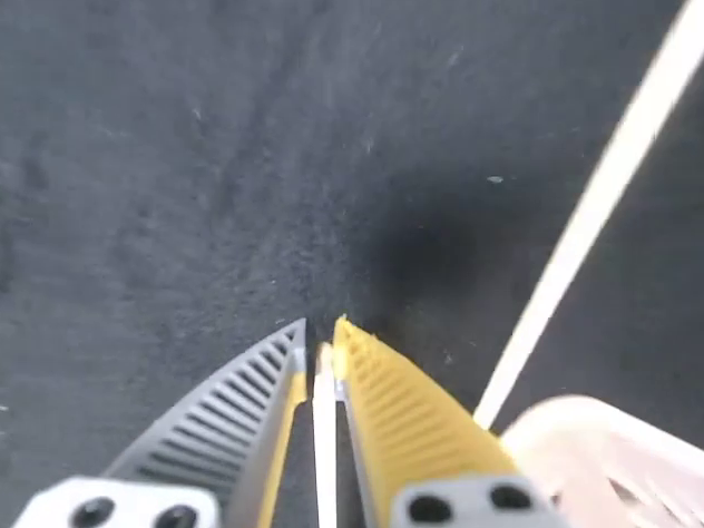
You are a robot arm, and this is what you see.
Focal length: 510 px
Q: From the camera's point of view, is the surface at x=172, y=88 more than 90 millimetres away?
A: yes
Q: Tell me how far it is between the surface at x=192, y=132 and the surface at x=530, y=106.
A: approx. 84 millimetres
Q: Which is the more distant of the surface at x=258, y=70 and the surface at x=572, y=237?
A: the surface at x=572, y=237
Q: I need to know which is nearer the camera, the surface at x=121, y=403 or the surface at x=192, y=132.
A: the surface at x=192, y=132
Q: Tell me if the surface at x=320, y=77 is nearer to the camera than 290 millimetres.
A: yes
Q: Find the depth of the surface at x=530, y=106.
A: approx. 124 millimetres
